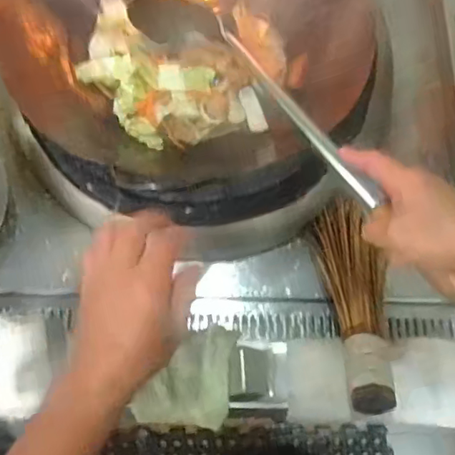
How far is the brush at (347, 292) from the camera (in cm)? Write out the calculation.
Edge pixels: (336, 198), (389, 412)
Real span across the line of sight ≈ 26.9 cm
Apparent span = √((389 − 336)² + (412 − 198)²) = 220 px
Focal length ≈ 570 px
Distance from the camera = focal length × real span ÷ apparent span = 570 × 26.9 ÷ 220 = 69.7 cm
